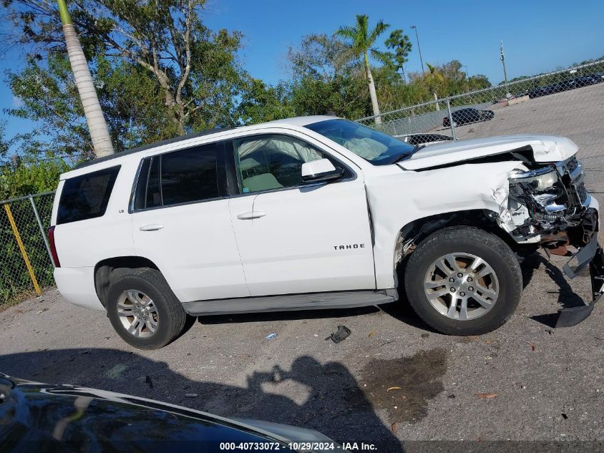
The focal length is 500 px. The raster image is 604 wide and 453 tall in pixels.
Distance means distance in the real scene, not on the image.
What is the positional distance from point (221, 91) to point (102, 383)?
61.6 ft

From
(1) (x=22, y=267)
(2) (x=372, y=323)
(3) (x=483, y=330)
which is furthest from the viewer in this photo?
(1) (x=22, y=267)

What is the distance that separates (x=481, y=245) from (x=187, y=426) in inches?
106

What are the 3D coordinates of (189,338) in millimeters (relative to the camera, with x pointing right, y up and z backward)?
(-1251, -1246, -5511)

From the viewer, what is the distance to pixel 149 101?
62.9 ft

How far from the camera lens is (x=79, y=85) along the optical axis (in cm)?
1025

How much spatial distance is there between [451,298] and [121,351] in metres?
3.72

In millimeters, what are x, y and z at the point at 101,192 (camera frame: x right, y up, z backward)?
(-2144, 367, -5303)

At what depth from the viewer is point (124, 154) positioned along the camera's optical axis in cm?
535

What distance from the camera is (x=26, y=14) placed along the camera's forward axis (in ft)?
60.6

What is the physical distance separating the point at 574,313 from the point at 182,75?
69.1ft

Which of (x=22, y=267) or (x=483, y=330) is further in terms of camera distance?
(x=22, y=267)

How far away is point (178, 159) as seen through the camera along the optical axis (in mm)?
4980

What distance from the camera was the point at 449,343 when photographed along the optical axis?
417 cm

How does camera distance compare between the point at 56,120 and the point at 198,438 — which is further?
the point at 56,120

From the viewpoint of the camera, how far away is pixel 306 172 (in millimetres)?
3965

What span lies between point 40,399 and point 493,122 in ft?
49.1

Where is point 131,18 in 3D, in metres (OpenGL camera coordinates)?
(-6.81, 8.31, -19.82)

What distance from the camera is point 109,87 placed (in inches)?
725

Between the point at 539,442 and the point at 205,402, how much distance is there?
248 centimetres

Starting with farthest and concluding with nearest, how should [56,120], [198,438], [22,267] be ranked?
[56,120]
[22,267]
[198,438]

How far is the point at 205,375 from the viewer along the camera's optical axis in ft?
15.0

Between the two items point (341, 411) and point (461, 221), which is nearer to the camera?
point (341, 411)
